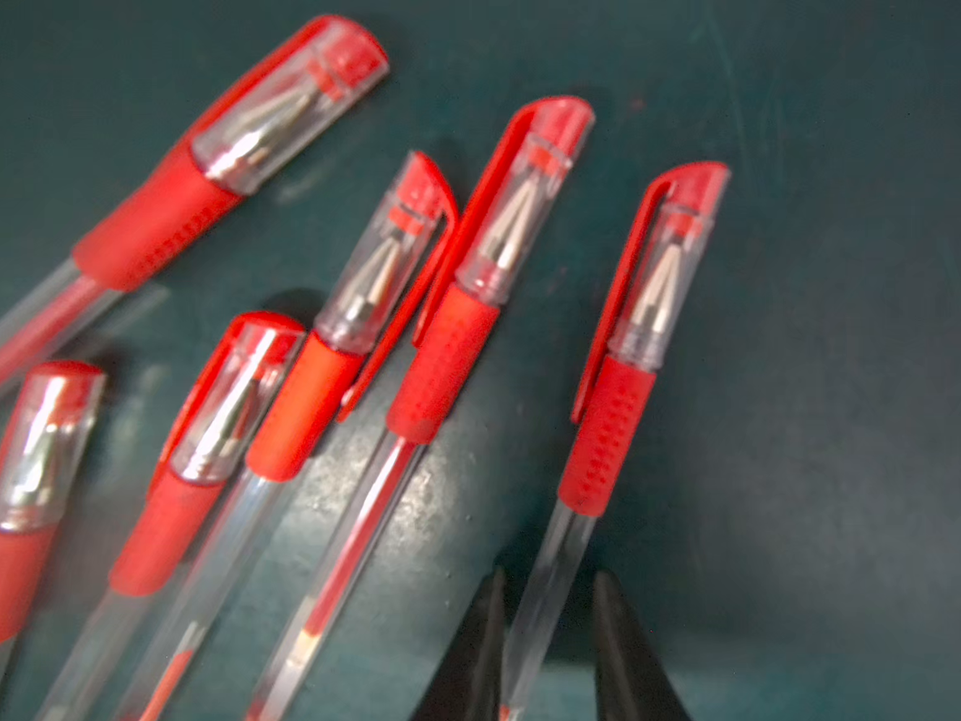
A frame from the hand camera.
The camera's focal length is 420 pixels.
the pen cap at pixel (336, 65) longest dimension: 3.6 centimeters.
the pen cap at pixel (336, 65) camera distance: 7.2 centimeters.
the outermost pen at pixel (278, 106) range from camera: 7.2 centimeters.
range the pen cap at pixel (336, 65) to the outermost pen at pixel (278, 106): 1.2 centimeters.
